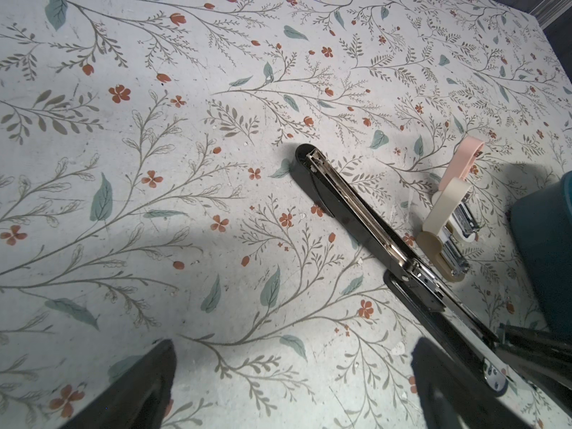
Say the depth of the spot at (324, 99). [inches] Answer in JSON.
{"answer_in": 11}
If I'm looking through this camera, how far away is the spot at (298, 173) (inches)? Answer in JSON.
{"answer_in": 9}
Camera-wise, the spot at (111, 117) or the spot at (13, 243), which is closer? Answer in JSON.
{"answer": "spot at (13, 243)"}
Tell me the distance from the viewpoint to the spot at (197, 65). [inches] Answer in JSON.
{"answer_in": 10}
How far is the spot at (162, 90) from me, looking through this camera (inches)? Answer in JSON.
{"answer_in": 9}
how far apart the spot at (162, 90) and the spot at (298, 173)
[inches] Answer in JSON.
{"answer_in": 6}
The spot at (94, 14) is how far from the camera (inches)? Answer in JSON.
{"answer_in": 9}
